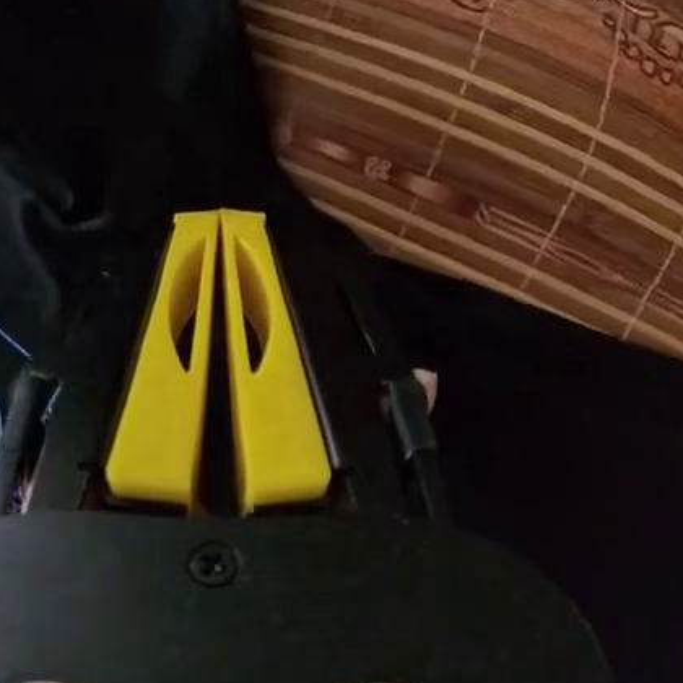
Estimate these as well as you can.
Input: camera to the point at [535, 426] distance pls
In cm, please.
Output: Around 19.3 centimeters
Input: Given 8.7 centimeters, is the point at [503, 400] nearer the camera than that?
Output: Nope
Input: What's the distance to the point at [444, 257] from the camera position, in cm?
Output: Around 18.2 centimeters
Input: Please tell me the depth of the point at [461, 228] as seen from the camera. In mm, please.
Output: Around 179 millimeters
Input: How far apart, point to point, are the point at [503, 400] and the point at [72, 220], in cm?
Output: Around 20.7 centimeters
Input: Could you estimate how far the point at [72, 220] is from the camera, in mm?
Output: Around 182 millimeters
